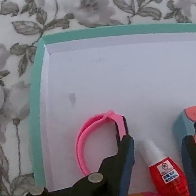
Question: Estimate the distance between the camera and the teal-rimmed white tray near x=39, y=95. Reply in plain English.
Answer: 19.1 cm, roughly.

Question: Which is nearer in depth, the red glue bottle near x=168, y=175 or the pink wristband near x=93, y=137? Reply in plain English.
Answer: Should be the red glue bottle.

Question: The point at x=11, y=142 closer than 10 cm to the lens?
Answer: No

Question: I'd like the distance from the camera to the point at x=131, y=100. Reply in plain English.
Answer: Somewhere near 19.4 cm.

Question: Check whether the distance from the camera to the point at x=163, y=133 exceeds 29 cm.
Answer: No

